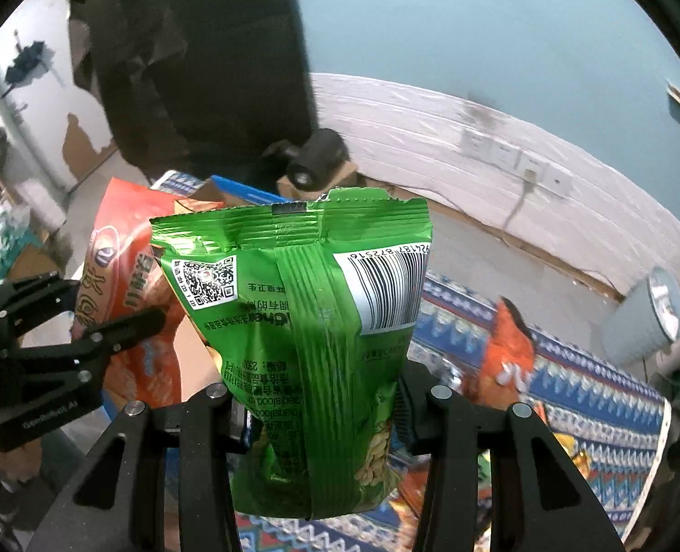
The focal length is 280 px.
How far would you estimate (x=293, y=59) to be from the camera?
0.641 m

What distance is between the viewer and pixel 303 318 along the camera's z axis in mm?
67

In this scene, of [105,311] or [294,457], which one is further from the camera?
[105,311]

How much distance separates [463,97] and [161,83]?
0.720 metres

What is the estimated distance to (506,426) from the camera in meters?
0.064

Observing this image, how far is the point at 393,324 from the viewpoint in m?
0.075

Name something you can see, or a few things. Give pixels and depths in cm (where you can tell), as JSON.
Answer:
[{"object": "grey bin", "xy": [646, 320]}, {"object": "green peanut bag", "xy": [312, 338], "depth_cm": 6.8}, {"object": "box", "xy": [194, 361]}, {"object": "red-orange bag", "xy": [125, 274], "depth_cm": 12.9}]

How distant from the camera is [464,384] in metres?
0.266

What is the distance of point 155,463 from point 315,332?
0.061m

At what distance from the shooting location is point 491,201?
0.763 meters

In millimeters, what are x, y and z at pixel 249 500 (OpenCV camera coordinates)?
(-32, 85, 76)

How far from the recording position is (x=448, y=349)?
11.99 inches

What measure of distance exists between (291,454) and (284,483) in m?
0.017

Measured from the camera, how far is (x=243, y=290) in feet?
0.218

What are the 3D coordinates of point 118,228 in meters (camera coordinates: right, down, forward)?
(-0.134, -0.028, 0.130)

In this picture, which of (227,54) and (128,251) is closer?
(128,251)

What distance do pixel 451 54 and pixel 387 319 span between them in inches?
28.87

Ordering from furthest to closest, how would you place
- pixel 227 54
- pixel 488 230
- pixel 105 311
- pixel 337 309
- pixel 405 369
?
pixel 488 230
pixel 227 54
pixel 105 311
pixel 405 369
pixel 337 309
